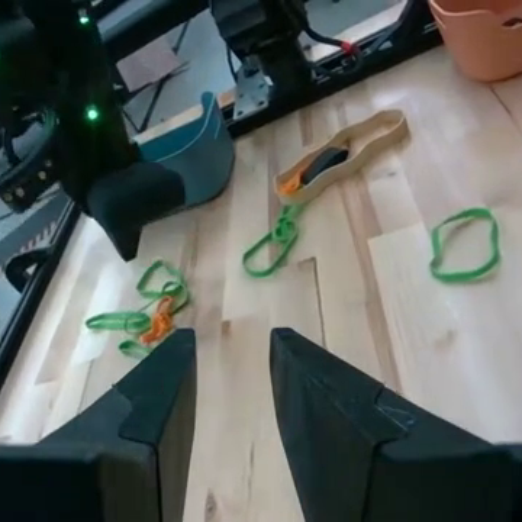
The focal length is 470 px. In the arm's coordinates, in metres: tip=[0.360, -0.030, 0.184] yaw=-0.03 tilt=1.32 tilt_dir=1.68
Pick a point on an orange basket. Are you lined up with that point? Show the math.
Orange basket: pixel (503, 35)
Going straight down, the gripper lands: below the picture
Gap right in the picture ≈ 0.225 m
Gap up in the picture ≈ 0.360 m
Picture right, in the arm's axes = (cos(yaw), sin(yaw)) = (cos(-0.03), sin(-0.03)) = (1.000, -0.030)
Picture up, in the arm's axes = (-sin(yaw), cos(yaw)) = (0.030, 1.000)
Move = gap right × picture right + gap up × picture up = 0.225 × (1.000, -0.030) + 0.360 × (0.030, 1.000) = (0.236, 0.353) m
Target = tip + move = (0.360, -0.030) + (0.236, 0.353) = (0.596, 0.323) m
Length of the move = √(0.236² + 0.353²) = 0.425 m
Lined up (within 0.02 m)? 0.425 ≥ 0.02, so no
